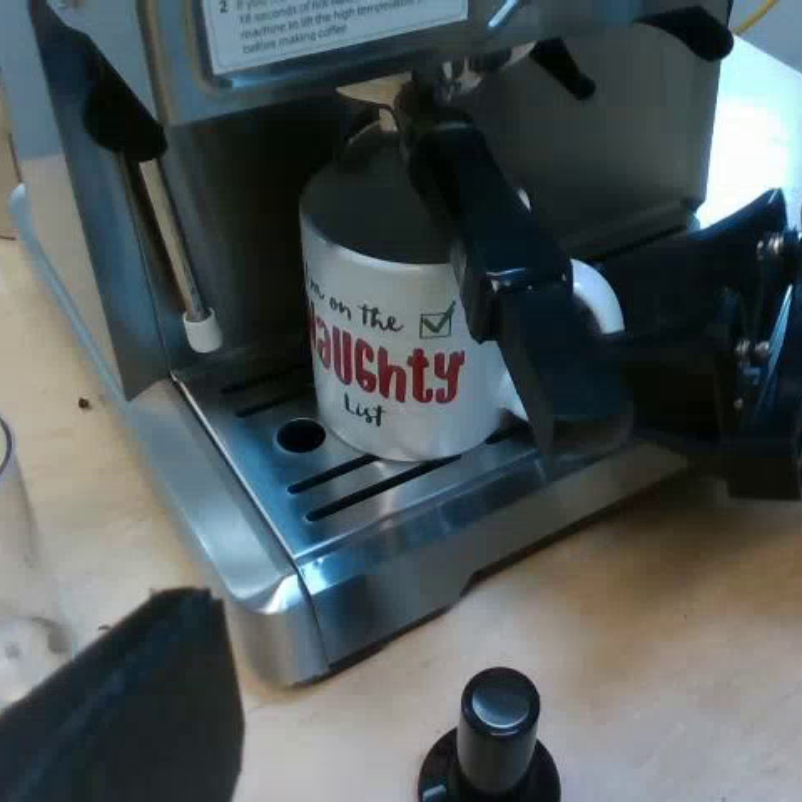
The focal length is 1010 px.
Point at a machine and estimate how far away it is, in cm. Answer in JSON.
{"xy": [167, 174], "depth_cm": 35.2}
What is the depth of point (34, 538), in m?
0.336
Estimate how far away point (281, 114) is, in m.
0.361
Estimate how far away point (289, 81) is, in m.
0.244
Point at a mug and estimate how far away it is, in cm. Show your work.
Location: (411, 391)
Edges: (308, 186), (448, 457)
Size in the image = sqrt((448 - 308)**2 + (457 - 186)**2) = 305 px
True size ~ 11.3 cm
Depth = focal length * true size / size in the image = 1010 * 11.3 / 305 = 37.4 cm
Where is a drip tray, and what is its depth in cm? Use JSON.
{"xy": [386, 542], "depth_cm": 36.7}
